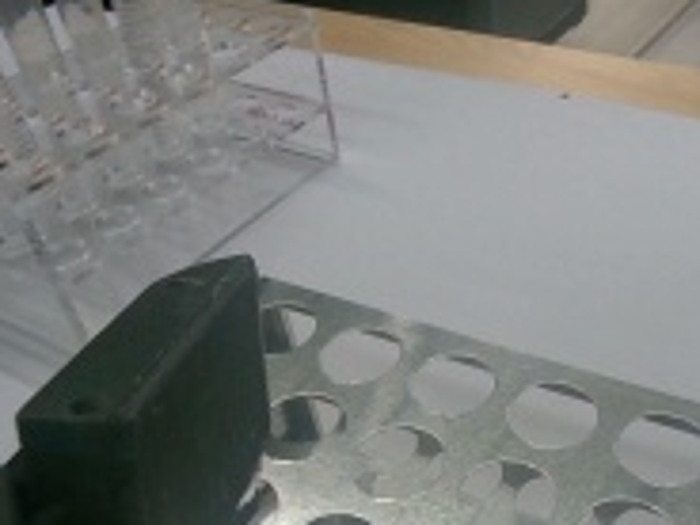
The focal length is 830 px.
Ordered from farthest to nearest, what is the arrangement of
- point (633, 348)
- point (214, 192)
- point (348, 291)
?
point (214, 192) → point (348, 291) → point (633, 348)

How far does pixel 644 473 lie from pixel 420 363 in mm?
53

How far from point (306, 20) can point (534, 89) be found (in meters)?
0.140

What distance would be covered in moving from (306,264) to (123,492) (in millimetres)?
272

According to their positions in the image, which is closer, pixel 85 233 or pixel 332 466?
pixel 332 466

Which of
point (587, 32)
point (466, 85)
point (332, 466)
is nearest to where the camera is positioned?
point (332, 466)

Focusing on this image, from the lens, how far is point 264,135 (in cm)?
38.1

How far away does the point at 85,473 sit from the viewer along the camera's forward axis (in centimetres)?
7.2

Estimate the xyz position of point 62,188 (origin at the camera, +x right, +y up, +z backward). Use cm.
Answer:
(-9.4, 2.4, -29.8)

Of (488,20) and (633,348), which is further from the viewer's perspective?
(488,20)

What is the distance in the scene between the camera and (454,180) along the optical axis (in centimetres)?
38.1

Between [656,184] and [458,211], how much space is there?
0.090 m

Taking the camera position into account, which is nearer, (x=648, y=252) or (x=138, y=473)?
(x=138, y=473)

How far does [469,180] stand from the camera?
0.379m

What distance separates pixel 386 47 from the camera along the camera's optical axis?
1.856 ft

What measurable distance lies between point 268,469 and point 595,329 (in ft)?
0.533

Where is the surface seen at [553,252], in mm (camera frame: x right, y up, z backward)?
(82, 4, -327)

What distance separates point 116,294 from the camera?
336 mm

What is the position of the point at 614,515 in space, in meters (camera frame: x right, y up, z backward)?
(0.048, -0.046, -0.144)

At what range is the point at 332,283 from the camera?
0.331m

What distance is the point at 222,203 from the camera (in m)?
0.378

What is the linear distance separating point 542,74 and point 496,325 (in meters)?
0.257

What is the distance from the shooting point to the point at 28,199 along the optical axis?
0.288 m
